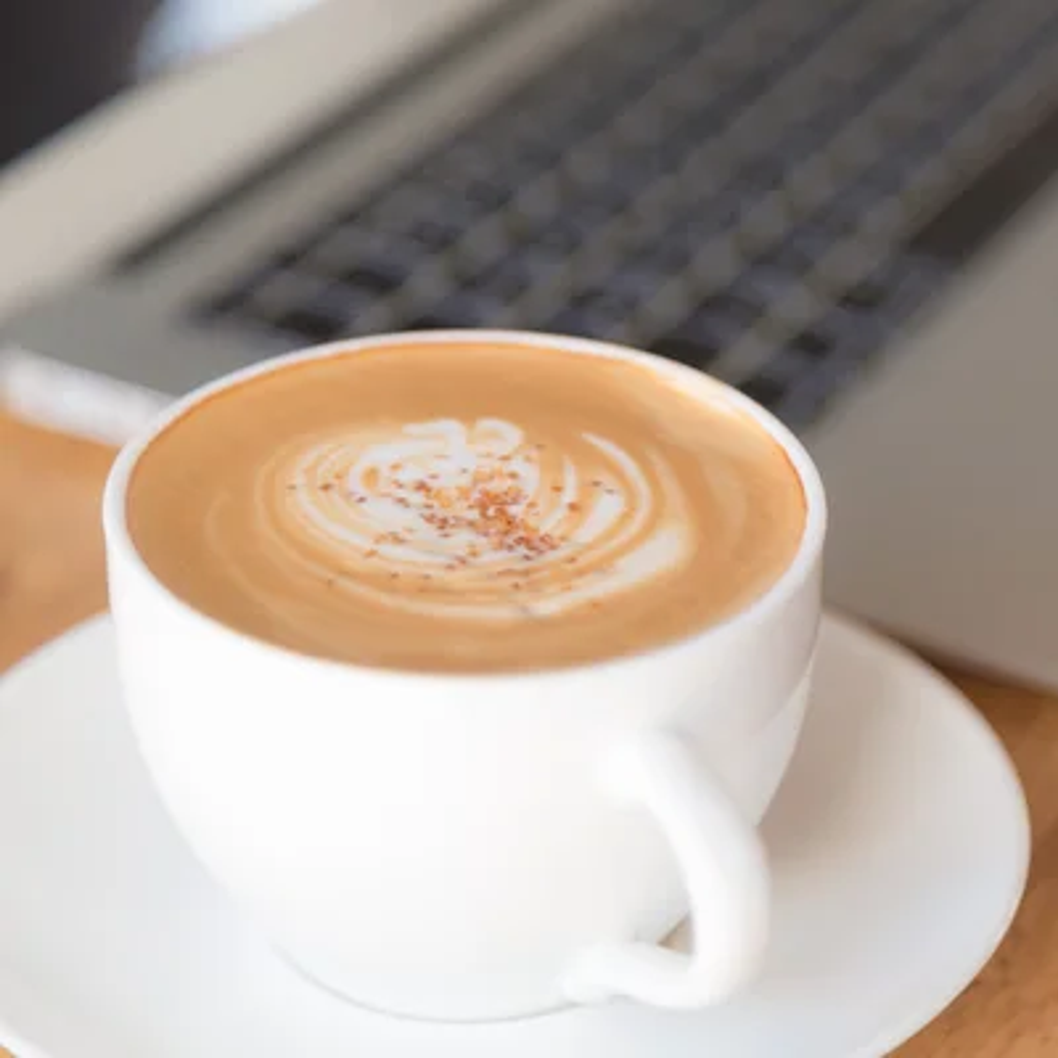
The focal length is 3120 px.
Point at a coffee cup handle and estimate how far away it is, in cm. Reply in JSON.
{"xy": [704, 884], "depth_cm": 41.4}
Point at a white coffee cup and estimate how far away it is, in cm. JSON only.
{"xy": [480, 784], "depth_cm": 41.9}
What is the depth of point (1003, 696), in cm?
54.5
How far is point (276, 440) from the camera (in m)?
0.467
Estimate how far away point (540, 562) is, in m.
0.444
